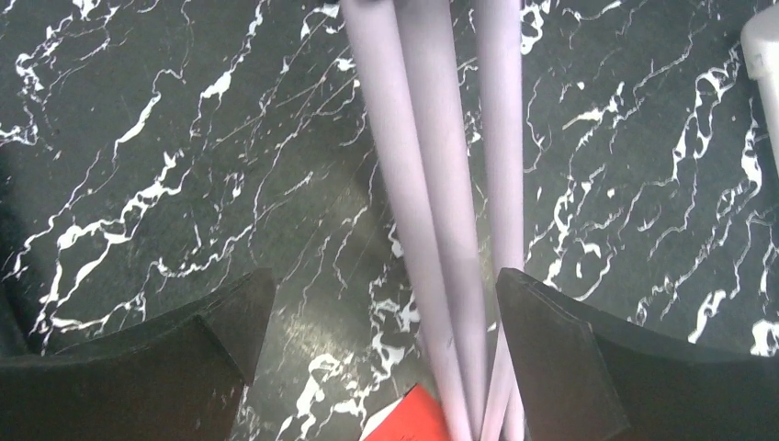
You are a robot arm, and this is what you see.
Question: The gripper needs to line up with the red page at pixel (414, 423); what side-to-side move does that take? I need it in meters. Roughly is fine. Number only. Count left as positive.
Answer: -0.02

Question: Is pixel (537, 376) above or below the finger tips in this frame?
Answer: below

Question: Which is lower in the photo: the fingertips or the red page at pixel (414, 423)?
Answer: the red page at pixel (414, 423)

